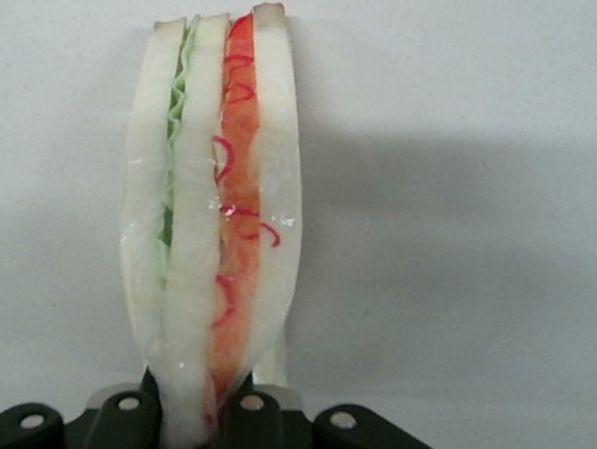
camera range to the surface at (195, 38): 176 millimeters
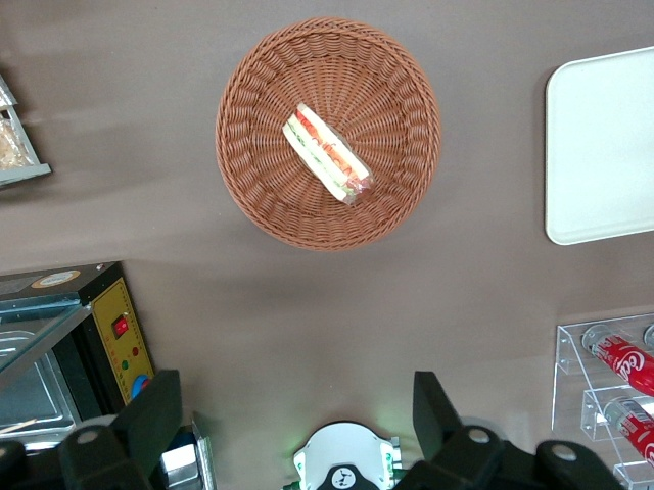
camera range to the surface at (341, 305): 653 millimeters
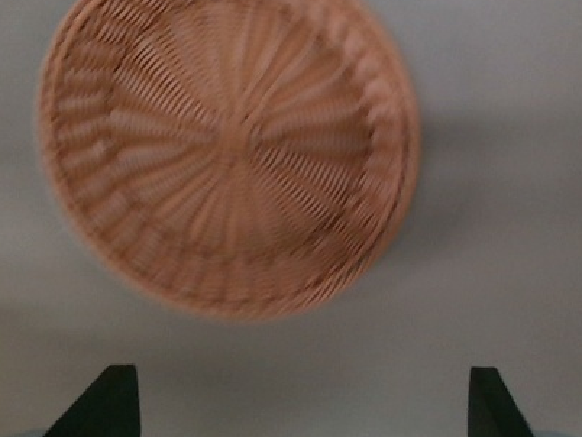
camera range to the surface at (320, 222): 482 millimeters
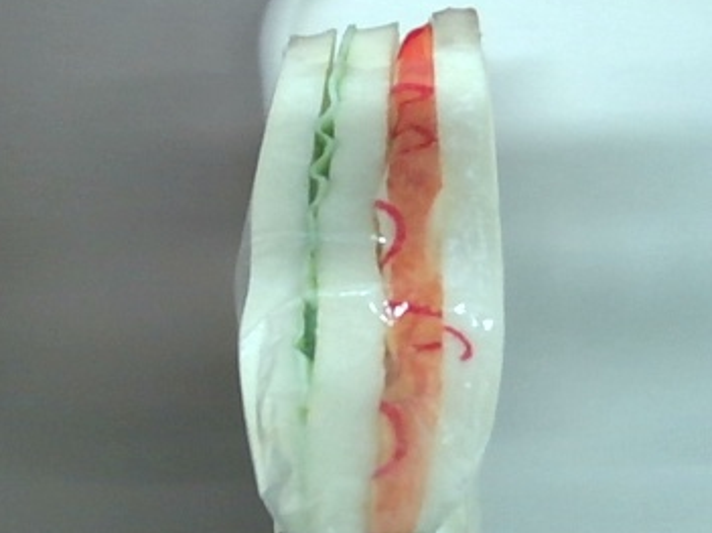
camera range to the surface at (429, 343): 133 millimeters
